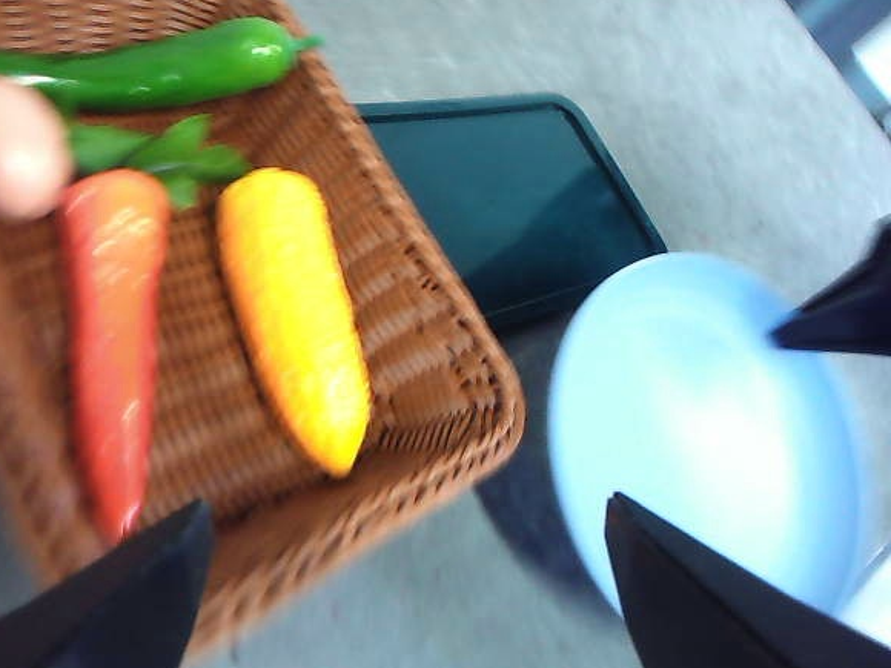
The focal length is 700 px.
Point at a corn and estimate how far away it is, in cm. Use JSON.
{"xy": [292, 334], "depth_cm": 28.4}
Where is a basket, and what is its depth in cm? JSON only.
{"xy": [437, 363], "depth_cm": 32.2}
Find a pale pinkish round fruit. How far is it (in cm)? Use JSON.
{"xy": [0, 143], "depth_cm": 26.8}
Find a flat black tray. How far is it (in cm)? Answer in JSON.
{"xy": [515, 203], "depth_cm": 46.8}
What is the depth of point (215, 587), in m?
0.221
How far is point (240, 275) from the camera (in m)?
0.298
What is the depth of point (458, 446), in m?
0.292
